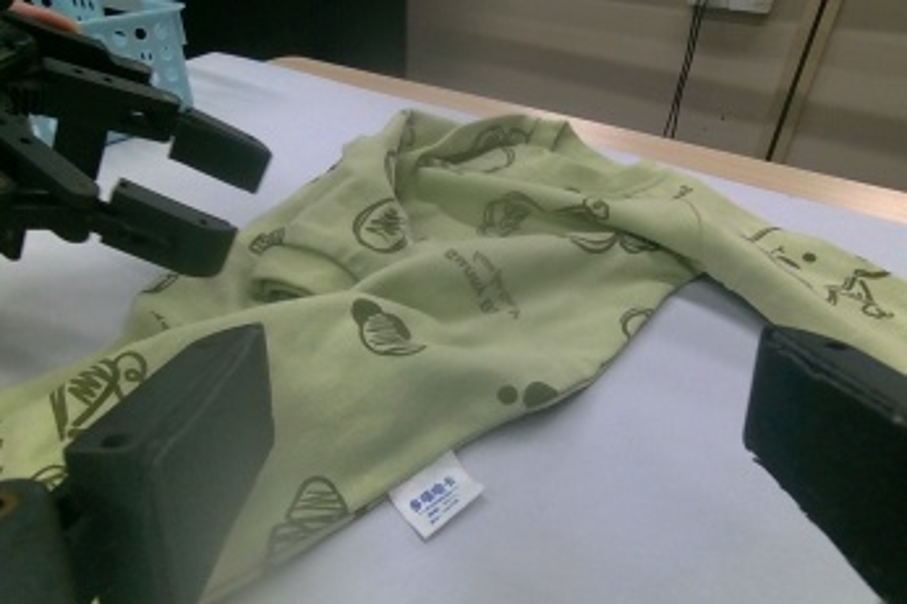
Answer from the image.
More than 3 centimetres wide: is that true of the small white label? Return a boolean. false
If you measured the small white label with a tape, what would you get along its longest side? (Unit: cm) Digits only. 2.5
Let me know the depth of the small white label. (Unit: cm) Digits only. 18.3
